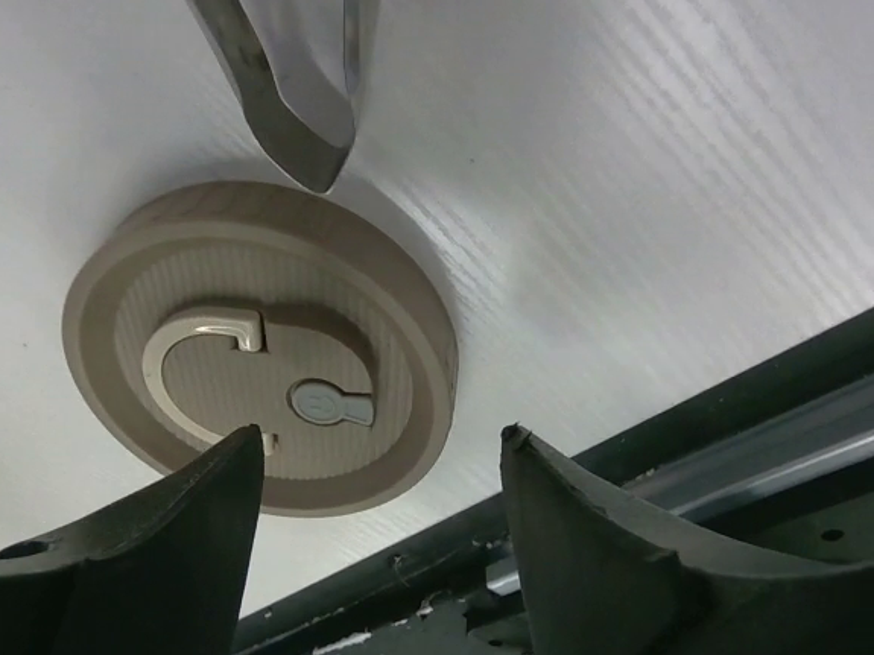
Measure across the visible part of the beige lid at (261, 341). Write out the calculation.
Real size ≈ 10.6 cm
Opposite edges: (81, 273), (451, 414)
Size in the image = √((451 − 81)² + (414 − 273)²) = 396 px
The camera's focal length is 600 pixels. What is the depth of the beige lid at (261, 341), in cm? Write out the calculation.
Depth = focal length × real size ÷ size in the image = 600 × 10.6 ÷ 396 = 16.1 cm
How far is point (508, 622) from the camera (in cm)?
26.0
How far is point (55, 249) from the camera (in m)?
0.171
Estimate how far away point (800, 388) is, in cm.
17.3
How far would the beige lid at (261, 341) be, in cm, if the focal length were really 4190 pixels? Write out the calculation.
Depth = focal length × real size ÷ size in the image = 4190 × 10.6 ÷ 396 = 112.2 cm
